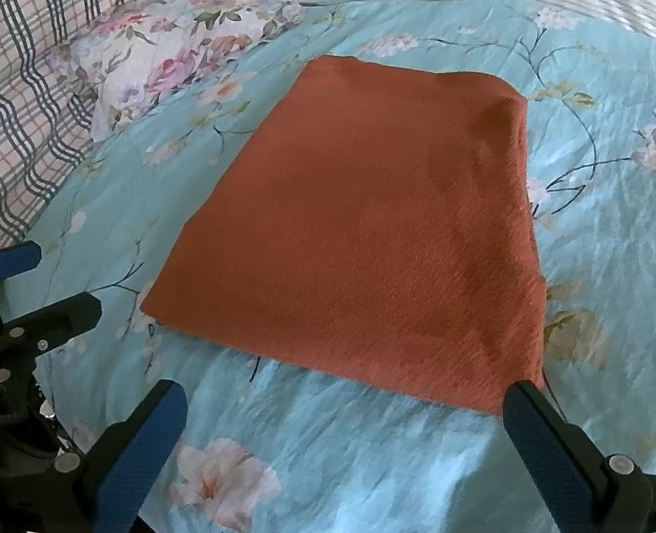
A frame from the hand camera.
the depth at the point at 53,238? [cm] The point at 53,238 sits about 37.4 centimetres away.
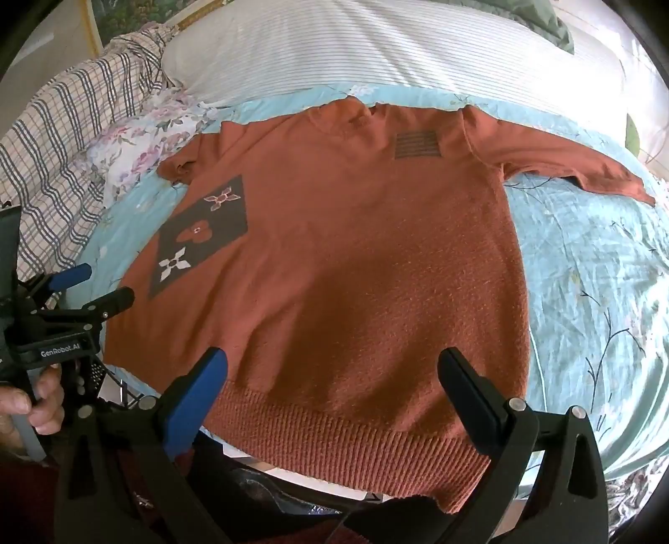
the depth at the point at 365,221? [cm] The point at 365,221 sits about 24.6 centimetres away.
